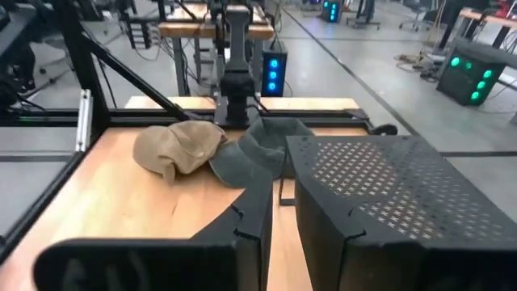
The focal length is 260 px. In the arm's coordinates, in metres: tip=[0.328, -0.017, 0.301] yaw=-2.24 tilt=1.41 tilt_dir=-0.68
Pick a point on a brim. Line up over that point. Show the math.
Brim: at (234, 168)
Spot straight below the gripper: below the image
Error right in the image ≈ -0.047 m
Error up in the image ≈ 0.354 m
Image right, in the arm's axes = (cos(yaw), sin(yaw)) = (cos(-2.24), sin(-2.24)) = (-0.620, -0.784)
Image up, in the arm's axes = (-sin(yaw), cos(yaw)) = (0.784, -0.620)
Move = error right * image right + error up * image up = -0.047 * (-0.620, -0.784) + 0.354 * (0.784, -0.620) = (0.307, -0.183) m
New position = tip + move = (0.328, -0.017) + (0.307, -0.183) = (0.635, -0.200) m
Distance to move = sqrt(0.307^2 + (-0.183)^2) = 0.357 m
Already lined up (within 0.02 m)? 0.357 >= 0.02, so no
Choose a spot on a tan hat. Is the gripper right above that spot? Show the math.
Tan hat: at (174, 148)
Spot straight below the gripper: below the image
Error right in the image ≈ -0.167 m
Error up in the image ≈ 0.361 m
Image right, in the arm's axes = (cos(yaw), sin(yaw)) = (cos(-2.24), sin(-2.24)) = (-0.620, -0.784)
Image up, in the arm's axes = (-sin(yaw), cos(yaw)) = (0.784, -0.620)
Move = error right * image right + error up * image up = -0.167 * (-0.620, -0.784) + 0.361 * (0.784, -0.620) = (0.387, -0.093) m
New position = tip + move = (0.328, -0.017) + (0.387, -0.093) = (0.715, -0.110) m
Distance to move = sqrt(0.387^2 + (-0.093)^2) = 0.398 m
Lined up (within 0.02 m)? 0.398 >= 0.02, so no
